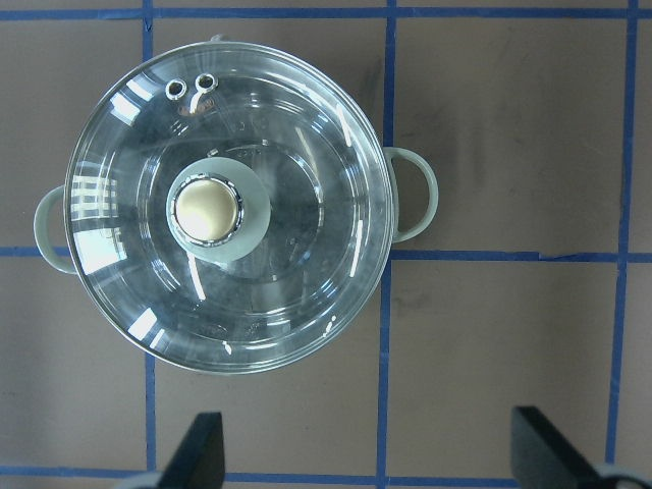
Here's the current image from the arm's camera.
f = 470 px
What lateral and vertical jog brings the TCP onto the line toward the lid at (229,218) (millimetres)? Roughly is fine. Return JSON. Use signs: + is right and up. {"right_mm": -72, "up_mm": 63}
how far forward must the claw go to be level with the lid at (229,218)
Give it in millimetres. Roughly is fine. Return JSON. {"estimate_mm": 130}
